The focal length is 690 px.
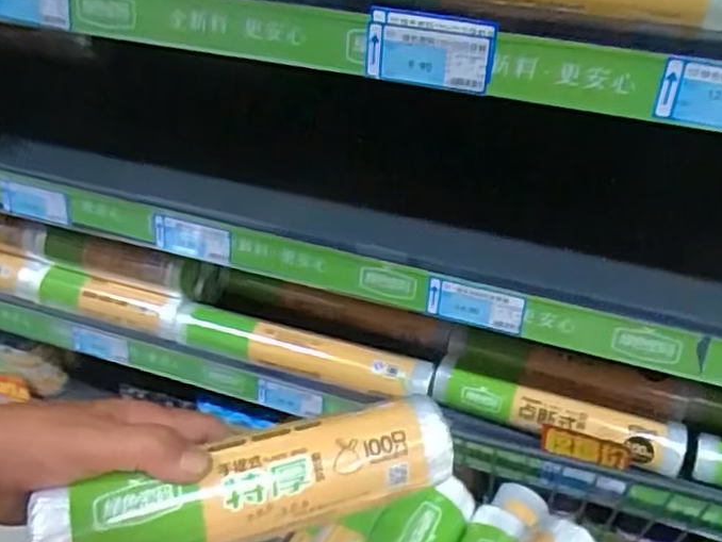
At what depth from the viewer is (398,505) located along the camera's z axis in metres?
0.547

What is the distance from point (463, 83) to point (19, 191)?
504mm

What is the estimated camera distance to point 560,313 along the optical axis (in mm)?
559

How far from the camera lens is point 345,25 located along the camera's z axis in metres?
0.461

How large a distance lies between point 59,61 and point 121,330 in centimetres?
35.8

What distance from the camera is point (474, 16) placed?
1.389 feet

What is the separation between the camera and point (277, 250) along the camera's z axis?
648 millimetres

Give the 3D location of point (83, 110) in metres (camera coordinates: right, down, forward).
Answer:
(-0.362, -0.213, 0.928)

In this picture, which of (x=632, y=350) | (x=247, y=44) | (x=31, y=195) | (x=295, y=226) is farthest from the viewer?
(x=31, y=195)

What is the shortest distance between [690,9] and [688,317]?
0.845 feet

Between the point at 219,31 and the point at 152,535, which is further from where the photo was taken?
the point at 219,31

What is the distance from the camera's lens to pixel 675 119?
1.333ft

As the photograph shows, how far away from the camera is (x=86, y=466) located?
36.9 cm

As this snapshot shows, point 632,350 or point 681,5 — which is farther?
point 632,350

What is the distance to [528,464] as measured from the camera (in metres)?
0.712

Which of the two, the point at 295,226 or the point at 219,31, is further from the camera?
the point at 295,226

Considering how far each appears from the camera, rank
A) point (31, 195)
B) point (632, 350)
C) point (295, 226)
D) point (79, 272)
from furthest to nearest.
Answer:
point (79, 272) → point (31, 195) → point (295, 226) → point (632, 350)

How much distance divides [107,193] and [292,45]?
0.979 feet

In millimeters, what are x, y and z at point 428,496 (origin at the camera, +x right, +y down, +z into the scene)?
(53, 173, 542)

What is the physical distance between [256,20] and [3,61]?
599mm

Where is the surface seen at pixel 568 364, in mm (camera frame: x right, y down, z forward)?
(221, 99, 729)

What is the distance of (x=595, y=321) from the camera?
0.550 m

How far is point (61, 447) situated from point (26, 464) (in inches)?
0.72
